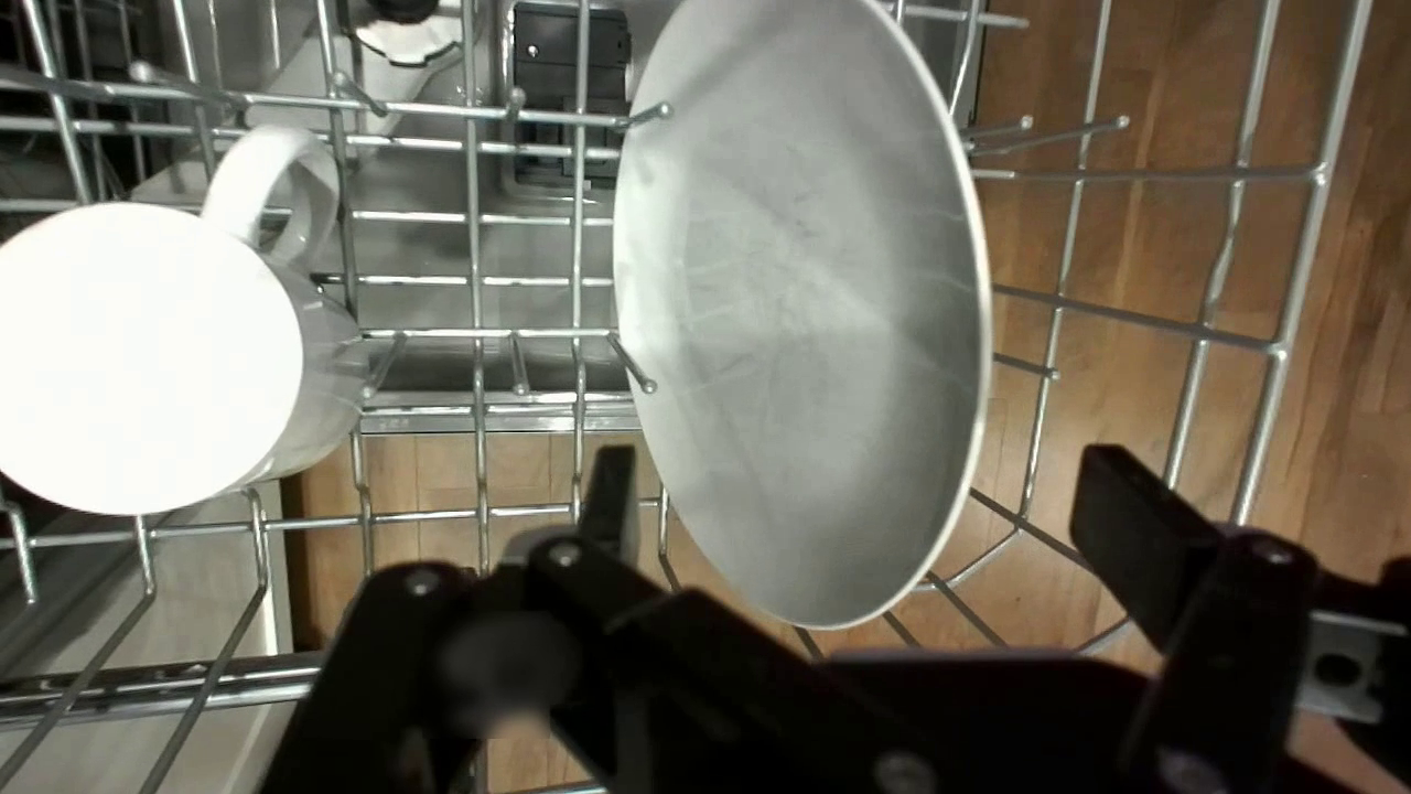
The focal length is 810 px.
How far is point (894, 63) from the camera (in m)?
0.18
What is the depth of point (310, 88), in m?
0.32
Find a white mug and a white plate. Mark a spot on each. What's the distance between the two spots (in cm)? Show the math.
White mug: pixel (189, 360), depth ~ 21.8 cm
White plate: pixel (800, 271), depth ~ 23.8 cm
Difference in the image plane ~ 16.9 cm
Depth difference = 23.8 - 21.8 = 2.0 cm
Total distance = sqrt(difference in the image plane**2 + depth difference**2) = sqrt(16.9**2 + 2.0**2) = 17.0 cm
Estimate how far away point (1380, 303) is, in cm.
118.6
